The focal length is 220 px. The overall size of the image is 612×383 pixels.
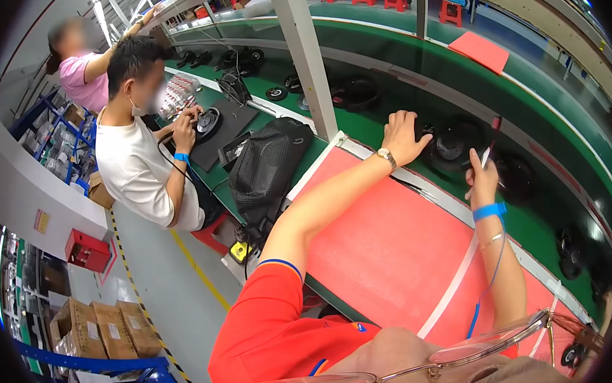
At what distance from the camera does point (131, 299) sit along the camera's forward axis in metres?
1.280

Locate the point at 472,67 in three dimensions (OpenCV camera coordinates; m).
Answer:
(0.681, -0.505, 0.585)

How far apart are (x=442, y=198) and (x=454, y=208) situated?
3.5cm

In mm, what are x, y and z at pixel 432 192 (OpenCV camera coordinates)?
(277, 4, 424)

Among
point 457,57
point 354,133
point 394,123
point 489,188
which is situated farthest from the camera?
point 457,57

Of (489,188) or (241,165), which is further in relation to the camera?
(241,165)

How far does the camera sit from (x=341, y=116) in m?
0.580

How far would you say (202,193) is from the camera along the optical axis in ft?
2.522

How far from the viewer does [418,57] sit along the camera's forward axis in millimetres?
789

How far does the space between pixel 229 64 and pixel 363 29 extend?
0.707 m

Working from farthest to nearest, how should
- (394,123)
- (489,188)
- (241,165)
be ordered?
(241,165)
(394,123)
(489,188)

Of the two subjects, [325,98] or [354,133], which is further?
[354,133]

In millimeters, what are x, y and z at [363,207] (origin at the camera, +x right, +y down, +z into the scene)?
(120, 34, 447)

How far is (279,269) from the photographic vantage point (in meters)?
0.274

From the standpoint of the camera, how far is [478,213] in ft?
1.015

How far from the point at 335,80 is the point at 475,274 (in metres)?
0.656

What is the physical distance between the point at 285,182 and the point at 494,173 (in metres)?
0.450

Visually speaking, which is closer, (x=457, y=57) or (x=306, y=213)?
(x=306, y=213)

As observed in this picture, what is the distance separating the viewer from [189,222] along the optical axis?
0.772 metres

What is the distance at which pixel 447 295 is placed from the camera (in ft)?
1.059

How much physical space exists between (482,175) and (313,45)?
0.389 metres

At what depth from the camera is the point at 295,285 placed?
0.892 feet

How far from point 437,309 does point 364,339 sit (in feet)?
0.601
